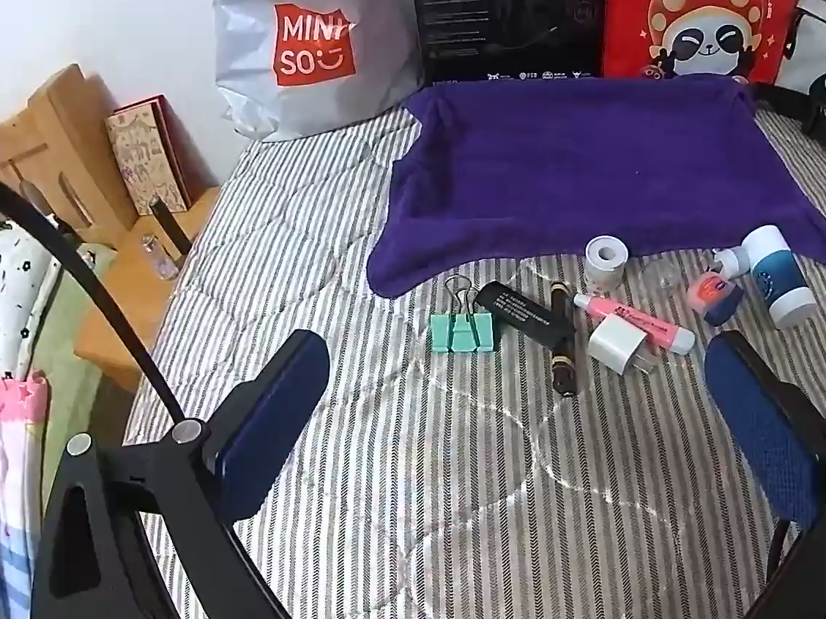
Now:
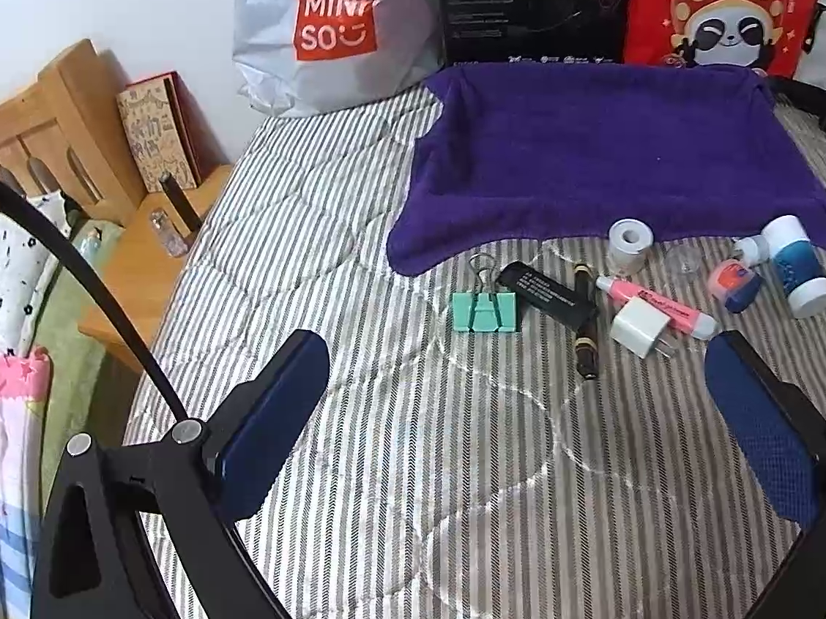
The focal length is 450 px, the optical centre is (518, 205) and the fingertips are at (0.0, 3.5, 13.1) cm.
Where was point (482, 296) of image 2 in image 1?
[460, 317]
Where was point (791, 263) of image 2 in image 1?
[772, 274]
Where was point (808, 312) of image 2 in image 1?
[791, 322]
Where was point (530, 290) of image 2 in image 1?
[507, 310]
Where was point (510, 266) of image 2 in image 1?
[488, 286]
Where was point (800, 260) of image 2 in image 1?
[780, 270]
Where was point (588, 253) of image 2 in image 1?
[565, 271]
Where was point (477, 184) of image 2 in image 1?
[455, 205]
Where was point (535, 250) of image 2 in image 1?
[513, 269]
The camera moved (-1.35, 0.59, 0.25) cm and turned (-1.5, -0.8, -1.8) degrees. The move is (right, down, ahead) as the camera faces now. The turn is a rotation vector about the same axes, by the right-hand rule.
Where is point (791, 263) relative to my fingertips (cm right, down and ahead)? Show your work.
Same point in image 1: (772, 274)
Lens distortion: too large to triangulate
Depth by eye: about 28.6 cm
Right of the camera: about 20.2 cm
Down from the camera: about 4.3 cm
From the fingertips = (right, down, depth) - fingertips = (20.2, 4.3, 28.6) - (0.0, 3.5, 13.1) = (20.2, 0.8, 15.5) cm
Between the fingers? no
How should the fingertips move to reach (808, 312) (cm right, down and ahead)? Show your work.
Same point in image 1: (791, 322)
Lens distortion: too large to triangulate
Depth by eye: about 27.5 cm
Right of the camera: about 21.4 cm
Down from the camera: about 7.9 cm
From the fingertips = (right, down, depth) - fingertips = (21.4, 7.9, 27.5) - (0.0, 3.5, 13.1) = (21.4, 4.4, 14.4) cm
Between the fingers? no
